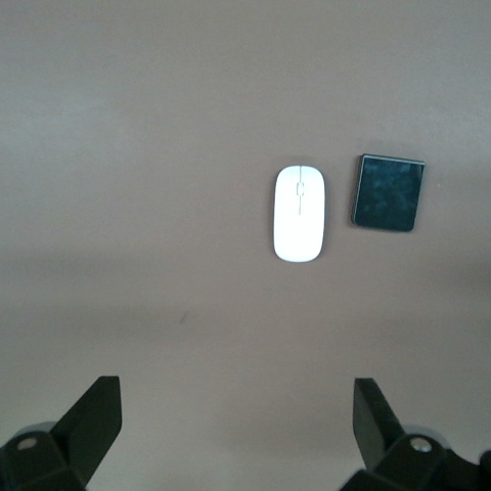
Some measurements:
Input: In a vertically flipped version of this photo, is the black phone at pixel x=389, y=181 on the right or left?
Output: Right
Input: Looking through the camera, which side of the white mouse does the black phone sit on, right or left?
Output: Right
